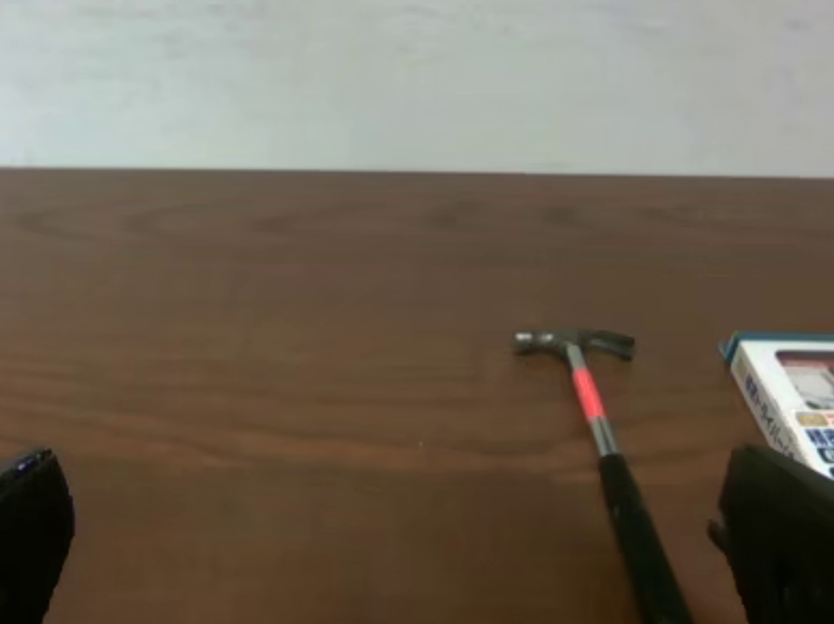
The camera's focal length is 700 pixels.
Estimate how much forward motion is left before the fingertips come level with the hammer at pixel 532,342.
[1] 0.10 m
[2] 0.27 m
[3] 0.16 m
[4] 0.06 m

2

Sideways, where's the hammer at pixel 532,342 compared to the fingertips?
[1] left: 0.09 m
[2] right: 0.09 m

2

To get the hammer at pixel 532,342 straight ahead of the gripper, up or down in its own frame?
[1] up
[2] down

2

